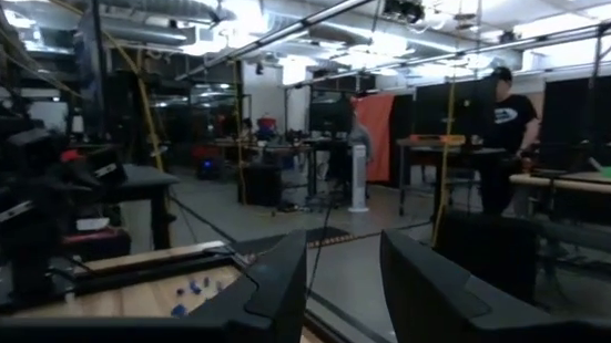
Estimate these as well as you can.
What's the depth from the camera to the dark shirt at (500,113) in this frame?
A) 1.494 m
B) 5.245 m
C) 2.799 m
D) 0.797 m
C
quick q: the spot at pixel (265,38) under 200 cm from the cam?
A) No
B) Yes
A
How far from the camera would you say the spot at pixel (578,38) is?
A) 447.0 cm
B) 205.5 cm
A
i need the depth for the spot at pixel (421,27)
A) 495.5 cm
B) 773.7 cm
A
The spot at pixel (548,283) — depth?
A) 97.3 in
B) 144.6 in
A
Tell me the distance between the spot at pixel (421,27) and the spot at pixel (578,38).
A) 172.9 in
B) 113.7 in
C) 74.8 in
C
